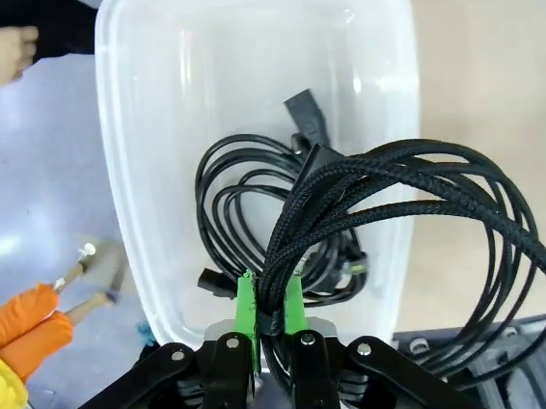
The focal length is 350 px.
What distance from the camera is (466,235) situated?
342 mm

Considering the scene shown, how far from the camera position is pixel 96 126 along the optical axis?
1.299 meters

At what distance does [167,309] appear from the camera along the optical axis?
11.98 inches

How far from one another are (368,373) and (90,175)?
1.548 meters

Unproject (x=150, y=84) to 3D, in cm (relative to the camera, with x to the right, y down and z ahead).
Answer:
(-10.0, -9.9, 26.4)

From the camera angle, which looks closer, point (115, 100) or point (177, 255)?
point (115, 100)

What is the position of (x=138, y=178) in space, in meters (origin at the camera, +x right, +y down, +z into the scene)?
(-0.107, -0.021, 0.264)

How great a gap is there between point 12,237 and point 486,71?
7.168ft

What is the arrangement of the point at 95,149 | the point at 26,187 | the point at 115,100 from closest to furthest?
the point at 115,100, the point at 95,149, the point at 26,187

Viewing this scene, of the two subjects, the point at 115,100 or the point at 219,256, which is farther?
the point at 219,256

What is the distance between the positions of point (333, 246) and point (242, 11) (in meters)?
0.220

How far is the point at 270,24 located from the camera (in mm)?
287

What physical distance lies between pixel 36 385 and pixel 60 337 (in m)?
1.859

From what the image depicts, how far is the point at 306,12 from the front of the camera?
0.277 meters

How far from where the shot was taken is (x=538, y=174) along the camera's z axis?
304 mm

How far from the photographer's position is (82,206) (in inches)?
57.12

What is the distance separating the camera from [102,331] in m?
1.764
